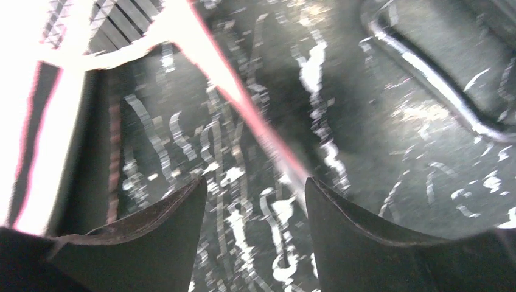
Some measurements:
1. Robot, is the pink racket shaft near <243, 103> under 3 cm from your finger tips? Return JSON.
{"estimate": false}
